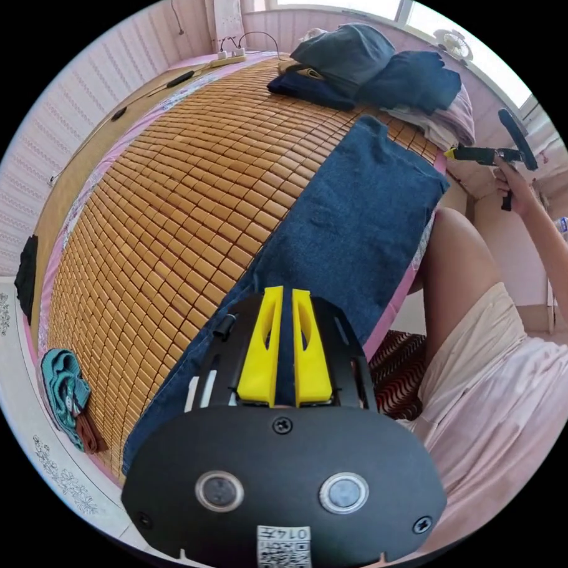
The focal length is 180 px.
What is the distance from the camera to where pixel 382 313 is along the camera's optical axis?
0.262 metres

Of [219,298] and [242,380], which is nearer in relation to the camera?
[242,380]

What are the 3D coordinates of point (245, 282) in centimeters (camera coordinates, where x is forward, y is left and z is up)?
(27.3, 6.0, 0.3)

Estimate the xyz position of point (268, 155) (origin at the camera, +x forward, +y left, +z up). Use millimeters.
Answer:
(304, 34, 262)

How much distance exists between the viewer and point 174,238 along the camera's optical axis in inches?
11.70

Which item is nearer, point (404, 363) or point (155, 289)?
point (155, 289)

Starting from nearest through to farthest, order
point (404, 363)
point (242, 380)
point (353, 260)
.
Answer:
1. point (242, 380)
2. point (353, 260)
3. point (404, 363)

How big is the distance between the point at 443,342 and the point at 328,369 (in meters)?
0.333

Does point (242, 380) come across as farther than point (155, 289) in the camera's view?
No

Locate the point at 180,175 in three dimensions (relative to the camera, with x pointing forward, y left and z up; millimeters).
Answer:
(311, 233, 242)

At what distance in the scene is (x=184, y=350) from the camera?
260 mm

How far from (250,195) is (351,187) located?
188 millimetres

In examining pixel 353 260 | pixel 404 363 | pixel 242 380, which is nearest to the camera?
pixel 242 380

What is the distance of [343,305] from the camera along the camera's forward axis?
0.256 m

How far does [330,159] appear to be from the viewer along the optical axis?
0.975 feet

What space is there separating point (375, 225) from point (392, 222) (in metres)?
0.040

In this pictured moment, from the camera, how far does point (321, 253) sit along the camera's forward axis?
10.52 inches

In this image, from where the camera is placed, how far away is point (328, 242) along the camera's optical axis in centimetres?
27.1

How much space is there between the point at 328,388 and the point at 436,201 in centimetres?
47.6

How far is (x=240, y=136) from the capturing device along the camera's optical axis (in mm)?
319

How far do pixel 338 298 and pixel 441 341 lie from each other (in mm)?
236

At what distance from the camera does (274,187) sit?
29.3cm

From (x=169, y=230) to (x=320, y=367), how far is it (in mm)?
361
